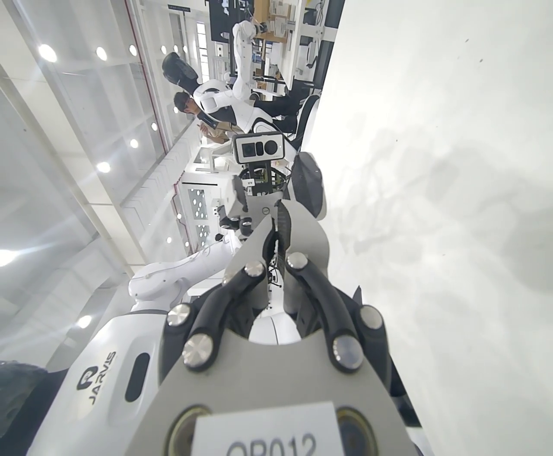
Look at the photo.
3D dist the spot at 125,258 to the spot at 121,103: 3.449 m
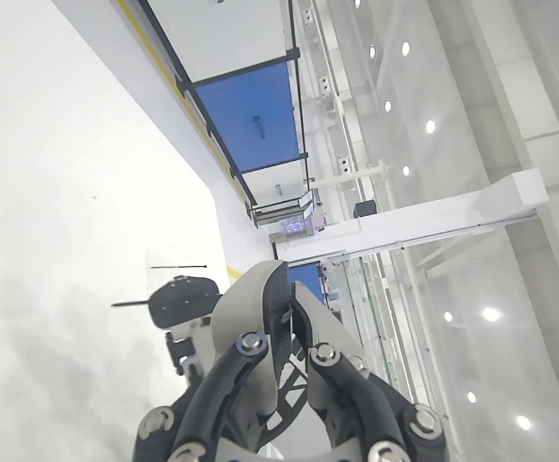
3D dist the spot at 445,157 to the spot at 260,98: 2.788 m
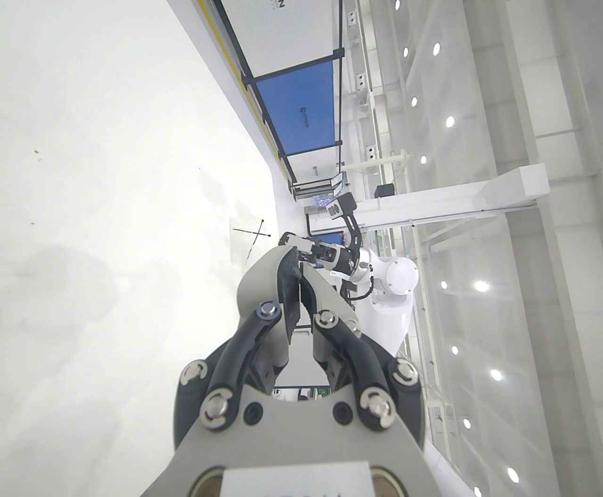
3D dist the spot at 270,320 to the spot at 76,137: 0.222 m
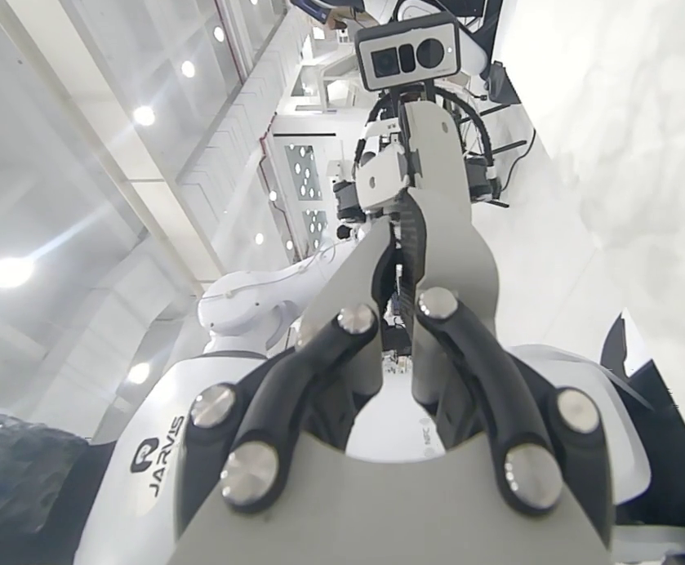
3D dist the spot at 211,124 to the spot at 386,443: 5.784 m
